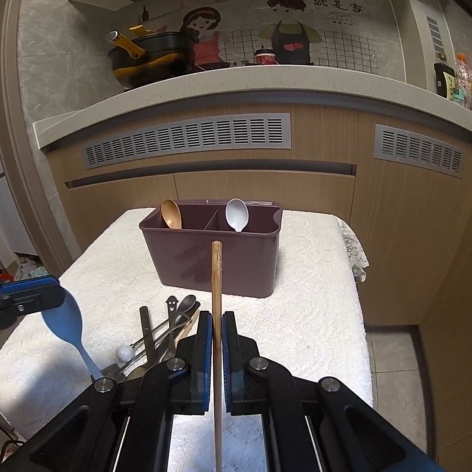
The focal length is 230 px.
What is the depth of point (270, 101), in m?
0.398
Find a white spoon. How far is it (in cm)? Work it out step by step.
Position in the image: (236, 214)
Endpoints: (225, 215), (248, 215)
Size in pixels = 248 - 225 = 23 px
Actual size ≈ 3.3 cm
Distance from the camera = focal length × actual size / size in pixels = 230 × 3.3 / 23 = 33.0 cm
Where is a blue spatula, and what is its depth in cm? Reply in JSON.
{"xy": [66, 322], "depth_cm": 16.0}
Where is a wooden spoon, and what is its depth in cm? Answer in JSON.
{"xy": [171, 214], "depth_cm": 35.1}
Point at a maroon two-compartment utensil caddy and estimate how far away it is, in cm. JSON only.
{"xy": [249, 262], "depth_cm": 28.6}
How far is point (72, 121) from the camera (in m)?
0.495
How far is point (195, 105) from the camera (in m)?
0.442
